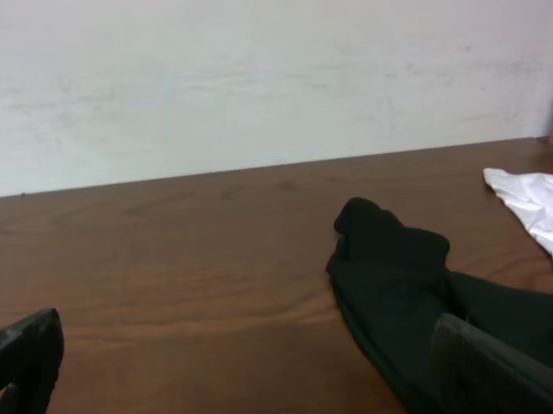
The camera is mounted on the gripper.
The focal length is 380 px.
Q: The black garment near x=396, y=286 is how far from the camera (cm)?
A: The depth is 30.8 centimetres.
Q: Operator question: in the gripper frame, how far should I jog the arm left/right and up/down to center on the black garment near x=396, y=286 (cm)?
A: It's 12.3 centimetres right and 11.8 centimetres down in the gripper's frame.
